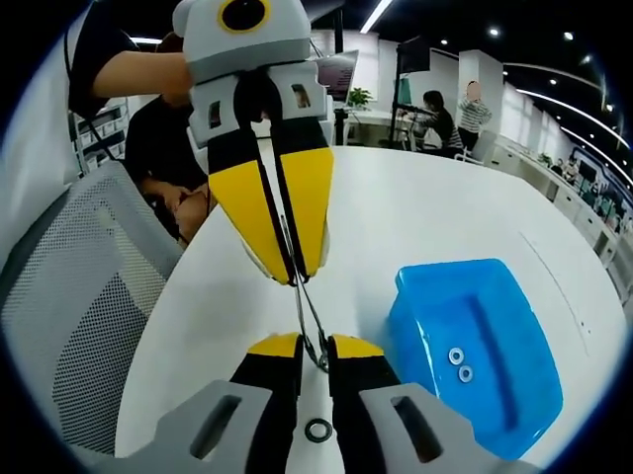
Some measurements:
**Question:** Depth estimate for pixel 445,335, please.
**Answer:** 14.4cm.

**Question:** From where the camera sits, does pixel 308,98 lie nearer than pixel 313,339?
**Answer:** Yes.

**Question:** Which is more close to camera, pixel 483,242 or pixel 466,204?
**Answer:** Pixel 483,242.

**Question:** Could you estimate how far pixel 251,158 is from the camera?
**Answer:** 7.3cm.

